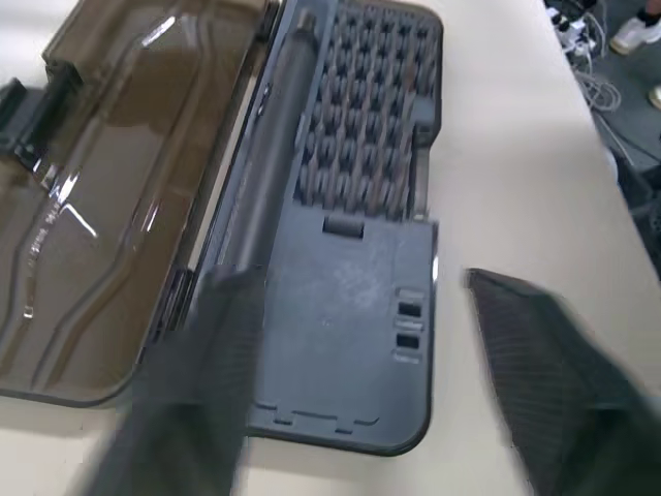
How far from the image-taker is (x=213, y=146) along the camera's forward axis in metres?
0.171

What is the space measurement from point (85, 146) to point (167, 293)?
0.076 m

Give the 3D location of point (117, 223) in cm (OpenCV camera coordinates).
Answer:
(-8.0, -1.0, 15.2)

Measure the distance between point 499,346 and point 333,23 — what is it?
0.173m

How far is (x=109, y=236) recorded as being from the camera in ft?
0.490

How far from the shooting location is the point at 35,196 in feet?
0.505

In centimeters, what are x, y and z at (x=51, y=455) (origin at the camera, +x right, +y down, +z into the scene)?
(-8.7, 6.4, 12.5)

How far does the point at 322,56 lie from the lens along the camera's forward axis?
7.23 inches

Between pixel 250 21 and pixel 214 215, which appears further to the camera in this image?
pixel 250 21

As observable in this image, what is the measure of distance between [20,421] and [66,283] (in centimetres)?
4.5

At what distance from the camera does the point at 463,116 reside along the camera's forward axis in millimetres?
202

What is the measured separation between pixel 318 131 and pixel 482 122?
90mm

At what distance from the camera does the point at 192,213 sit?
157 millimetres

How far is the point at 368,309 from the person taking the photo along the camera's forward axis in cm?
14.1

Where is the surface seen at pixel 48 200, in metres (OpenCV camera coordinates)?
(-0.108, -0.019, 0.154)

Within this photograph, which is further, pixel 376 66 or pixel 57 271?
pixel 376 66

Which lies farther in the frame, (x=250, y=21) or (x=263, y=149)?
(x=250, y=21)

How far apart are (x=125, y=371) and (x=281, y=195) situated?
0.262 ft

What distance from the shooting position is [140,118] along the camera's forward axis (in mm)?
174

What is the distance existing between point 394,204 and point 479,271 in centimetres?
6.5

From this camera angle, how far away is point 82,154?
16.3 cm
